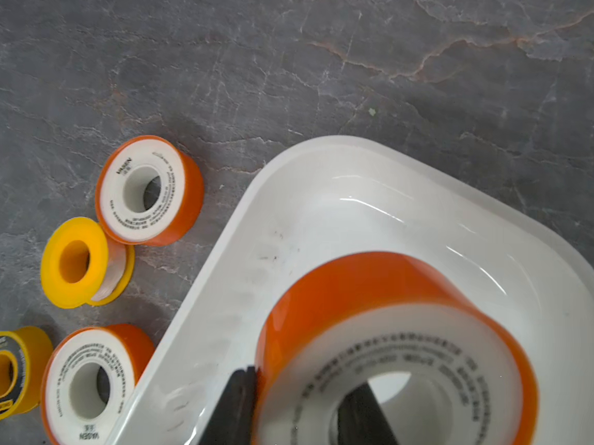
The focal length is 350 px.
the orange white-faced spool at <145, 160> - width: 7.6 centimeters
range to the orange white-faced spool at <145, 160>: 24.2 centimeters
